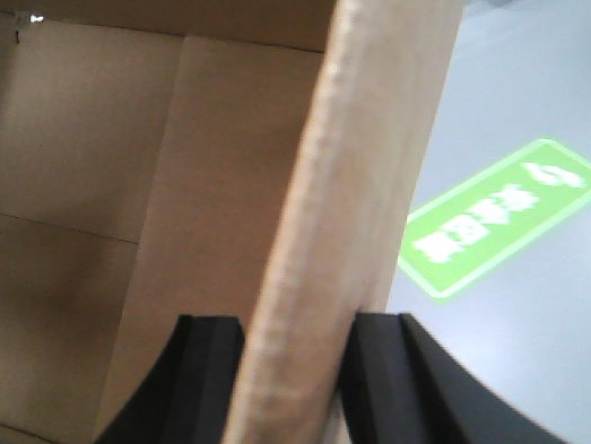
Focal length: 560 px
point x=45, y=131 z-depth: 36 cm
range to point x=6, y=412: 34 cm
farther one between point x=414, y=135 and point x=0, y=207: point x=0, y=207
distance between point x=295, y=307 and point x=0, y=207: 35 cm
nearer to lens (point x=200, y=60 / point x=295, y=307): point x=295, y=307
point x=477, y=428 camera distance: 7 cm
